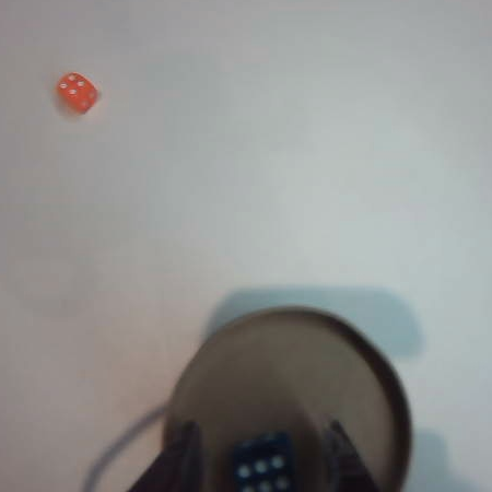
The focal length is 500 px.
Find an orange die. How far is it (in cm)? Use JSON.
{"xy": [77, 90], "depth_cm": 21.0}
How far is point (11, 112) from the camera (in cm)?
21.7
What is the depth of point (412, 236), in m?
0.218
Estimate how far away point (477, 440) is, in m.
0.196
